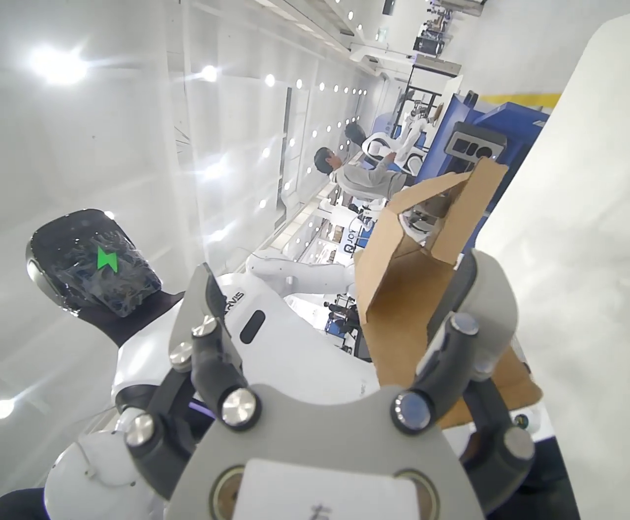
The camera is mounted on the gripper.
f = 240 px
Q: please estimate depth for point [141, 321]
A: Approx. 42.0 cm
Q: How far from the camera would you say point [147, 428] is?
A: Approx. 6.4 cm
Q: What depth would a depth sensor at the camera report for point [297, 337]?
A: Approx. 43.8 cm
